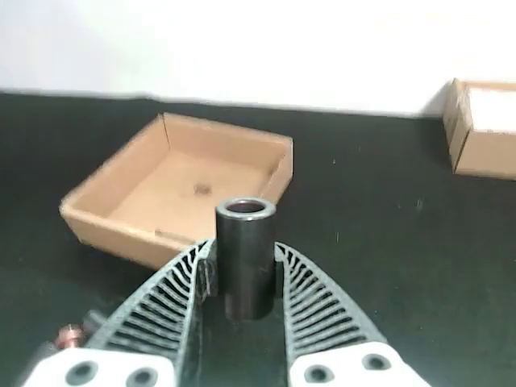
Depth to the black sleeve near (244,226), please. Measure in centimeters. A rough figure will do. 11 cm.
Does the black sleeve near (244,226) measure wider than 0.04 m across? No.
